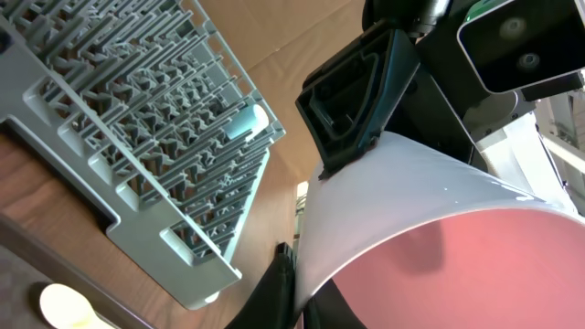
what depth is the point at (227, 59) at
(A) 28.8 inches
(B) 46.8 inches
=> (A)
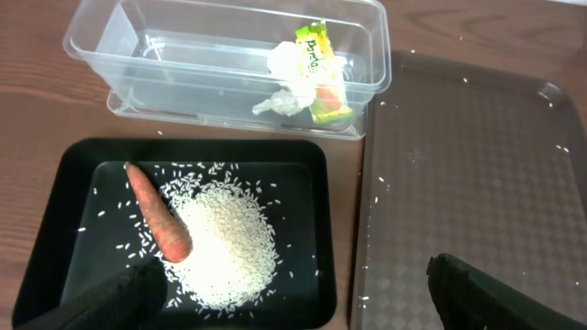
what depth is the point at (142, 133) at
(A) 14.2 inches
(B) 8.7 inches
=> (A)
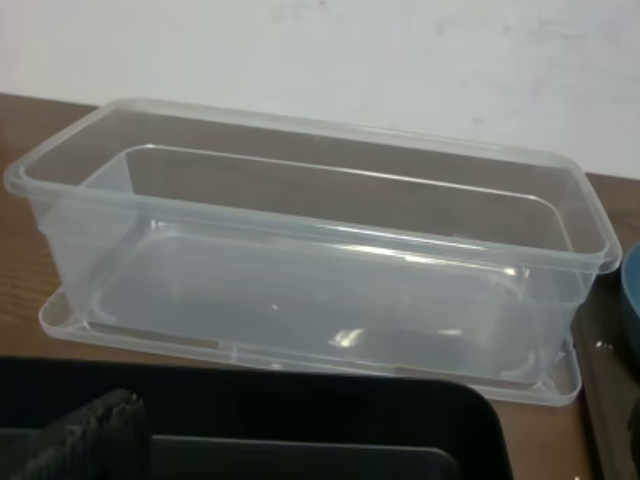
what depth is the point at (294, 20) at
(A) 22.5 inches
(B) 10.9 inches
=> (A)
